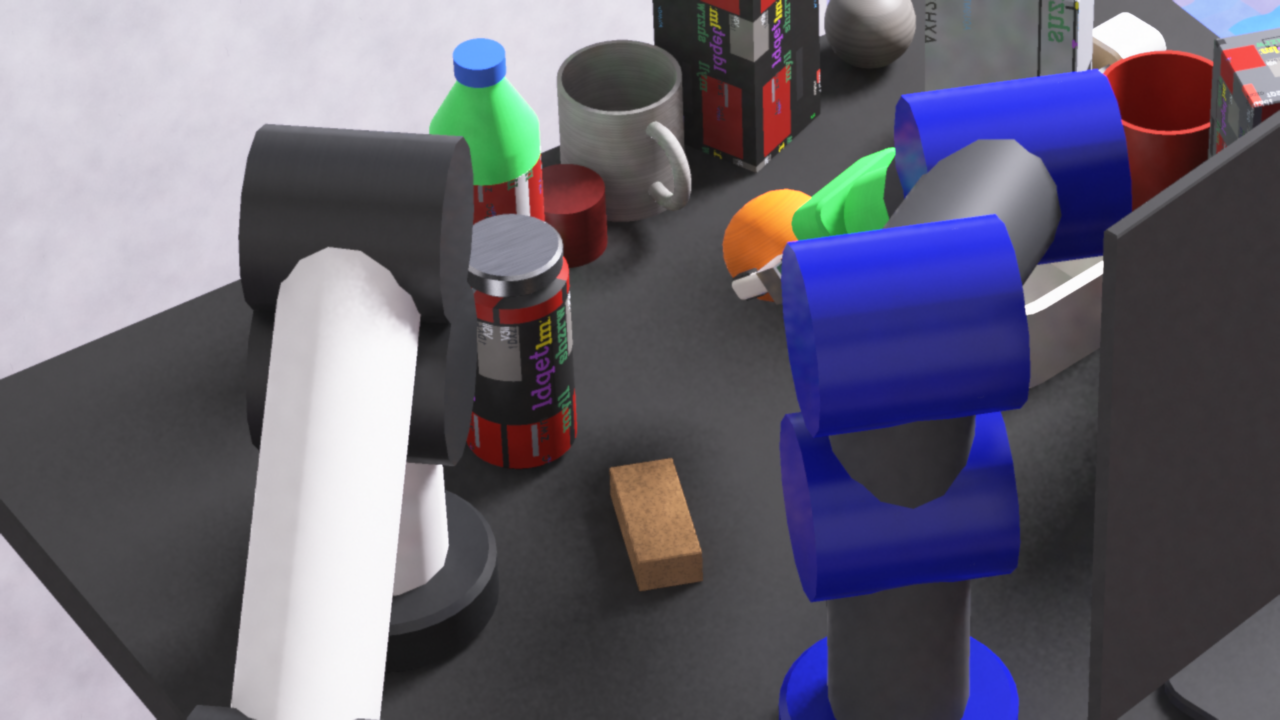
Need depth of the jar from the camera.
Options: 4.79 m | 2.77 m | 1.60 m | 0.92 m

2.77 m

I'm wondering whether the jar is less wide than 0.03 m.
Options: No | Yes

No

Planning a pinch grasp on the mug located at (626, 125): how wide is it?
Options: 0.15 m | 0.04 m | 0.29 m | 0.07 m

0.07 m

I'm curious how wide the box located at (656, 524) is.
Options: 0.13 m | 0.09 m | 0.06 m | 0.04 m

0.04 m

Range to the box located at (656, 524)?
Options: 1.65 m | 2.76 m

2.76 m

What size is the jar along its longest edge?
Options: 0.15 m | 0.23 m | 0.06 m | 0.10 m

0.15 m

